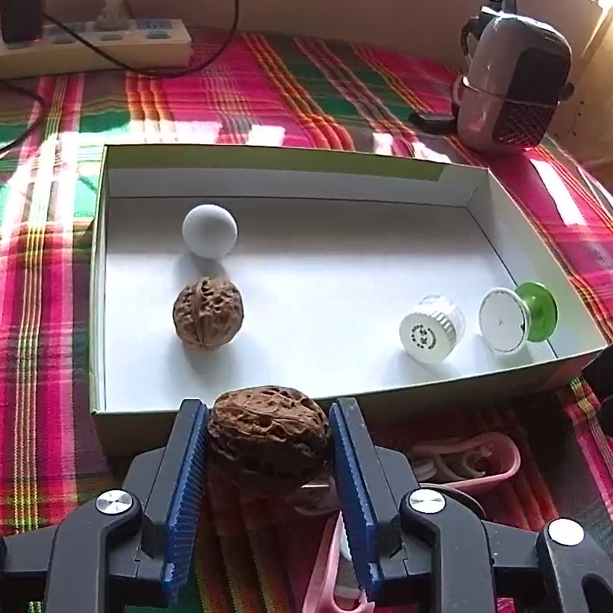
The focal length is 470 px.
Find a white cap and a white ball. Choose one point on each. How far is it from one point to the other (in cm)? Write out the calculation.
White cap: pixel (431, 328), depth ≈ 19.6 cm
White ball: pixel (209, 230), depth ≈ 21.4 cm
Offset across the image ≈ 10.9 cm
Depth offset = 21.4 − 19.6 = 1.8 cm
Distance = √(offset across the image² + depth offset²) = √(10.9² + 1.8²) = 11.0 cm
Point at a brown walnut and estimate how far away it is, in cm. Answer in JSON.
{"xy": [269, 440], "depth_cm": 10.4}
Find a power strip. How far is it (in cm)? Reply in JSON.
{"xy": [55, 48], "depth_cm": 32.8}
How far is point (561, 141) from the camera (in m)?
0.70
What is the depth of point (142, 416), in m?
0.13
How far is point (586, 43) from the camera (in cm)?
58.1
